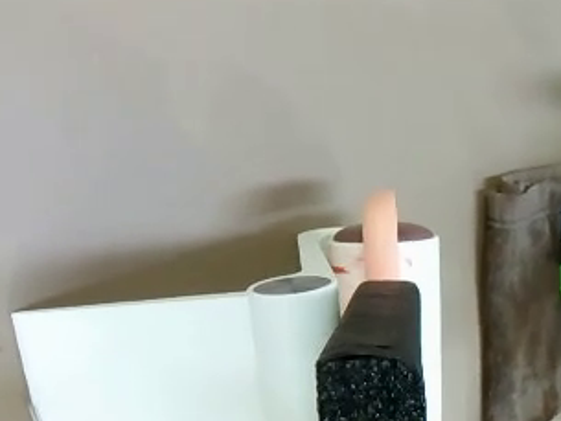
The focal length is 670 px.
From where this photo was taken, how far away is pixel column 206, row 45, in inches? about 10 inches
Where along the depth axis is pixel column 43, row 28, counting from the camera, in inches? about 9 inches
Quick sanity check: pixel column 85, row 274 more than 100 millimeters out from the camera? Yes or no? yes
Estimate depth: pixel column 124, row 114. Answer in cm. about 24 centimeters
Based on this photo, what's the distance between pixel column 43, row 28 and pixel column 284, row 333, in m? about 0.13 meters
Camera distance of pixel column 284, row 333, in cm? about 18 centimeters
